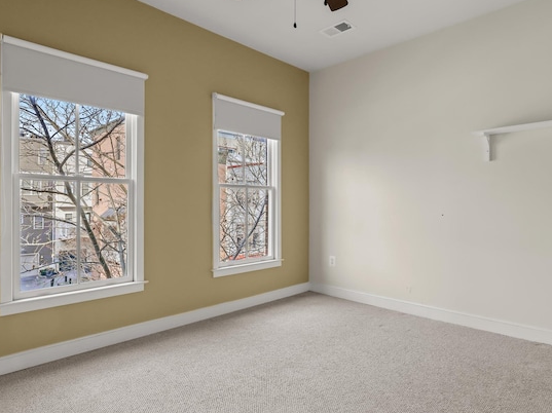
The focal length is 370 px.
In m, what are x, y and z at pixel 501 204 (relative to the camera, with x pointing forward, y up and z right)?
(3.19, 0.01, 1.94)

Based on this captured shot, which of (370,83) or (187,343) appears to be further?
(370,83)

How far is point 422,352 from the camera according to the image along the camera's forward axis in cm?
277

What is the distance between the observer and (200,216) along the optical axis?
351 centimetres

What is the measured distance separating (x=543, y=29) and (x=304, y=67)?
7.83 ft

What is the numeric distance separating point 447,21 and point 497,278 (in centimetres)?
237

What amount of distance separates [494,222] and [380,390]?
1908 mm

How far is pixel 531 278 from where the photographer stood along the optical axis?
3031 millimetres

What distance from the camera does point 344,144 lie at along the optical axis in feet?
14.3

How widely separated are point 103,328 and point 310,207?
9.05ft

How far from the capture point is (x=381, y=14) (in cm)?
329

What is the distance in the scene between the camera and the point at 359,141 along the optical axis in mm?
4227

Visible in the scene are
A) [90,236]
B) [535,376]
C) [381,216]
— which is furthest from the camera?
[381,216]

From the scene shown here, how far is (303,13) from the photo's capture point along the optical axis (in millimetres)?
3274

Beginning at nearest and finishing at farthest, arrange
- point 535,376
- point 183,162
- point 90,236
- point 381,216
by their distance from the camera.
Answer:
point 535,376
point 90,236
point 183,162
point 381,216

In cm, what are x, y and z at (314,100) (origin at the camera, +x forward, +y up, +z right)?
(468, 134, 48)

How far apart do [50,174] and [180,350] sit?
5.27ft

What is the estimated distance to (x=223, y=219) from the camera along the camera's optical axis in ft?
12.6

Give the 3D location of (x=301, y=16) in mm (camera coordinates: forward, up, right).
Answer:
(3327, 1690, 227)

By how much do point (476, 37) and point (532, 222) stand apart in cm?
170

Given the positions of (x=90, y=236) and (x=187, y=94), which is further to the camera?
(x=187, y=94)

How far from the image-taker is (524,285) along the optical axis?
3068mm

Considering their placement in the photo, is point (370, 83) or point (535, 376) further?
point (370, 83)
